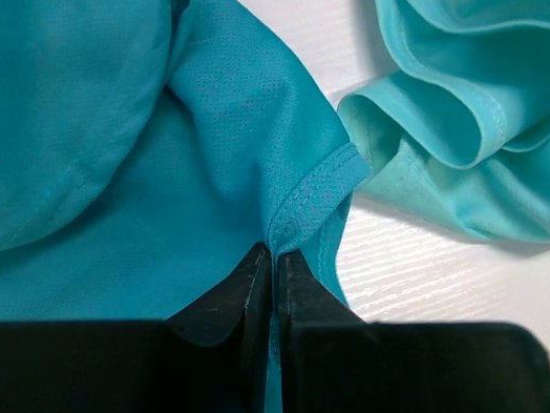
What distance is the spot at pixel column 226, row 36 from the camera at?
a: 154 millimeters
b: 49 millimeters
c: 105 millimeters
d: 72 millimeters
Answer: a
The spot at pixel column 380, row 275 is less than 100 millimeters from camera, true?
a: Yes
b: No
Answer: b
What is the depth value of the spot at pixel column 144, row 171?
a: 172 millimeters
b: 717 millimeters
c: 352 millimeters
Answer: a
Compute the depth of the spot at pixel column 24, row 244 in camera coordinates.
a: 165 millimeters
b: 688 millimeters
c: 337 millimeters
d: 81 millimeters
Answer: a
